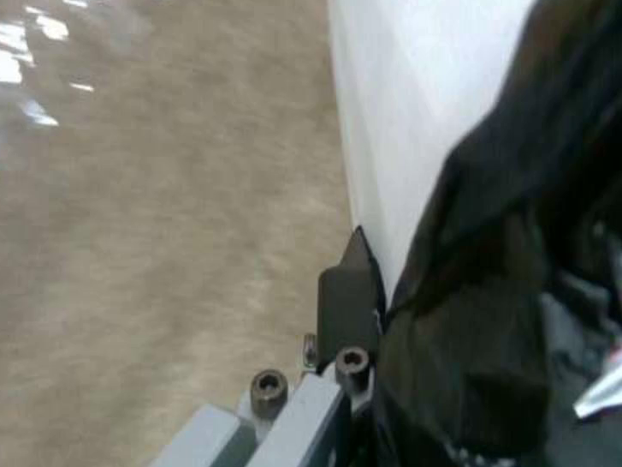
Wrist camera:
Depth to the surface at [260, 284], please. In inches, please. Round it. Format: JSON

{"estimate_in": 14}

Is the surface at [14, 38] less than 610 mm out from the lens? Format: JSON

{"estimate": true}

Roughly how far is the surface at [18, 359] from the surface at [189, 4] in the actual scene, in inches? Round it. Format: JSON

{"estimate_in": 8}

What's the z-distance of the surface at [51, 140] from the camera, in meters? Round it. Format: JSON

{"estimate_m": 0.28}

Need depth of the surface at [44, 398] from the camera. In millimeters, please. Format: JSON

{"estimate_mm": 275}

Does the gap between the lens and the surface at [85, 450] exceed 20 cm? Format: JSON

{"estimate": true}

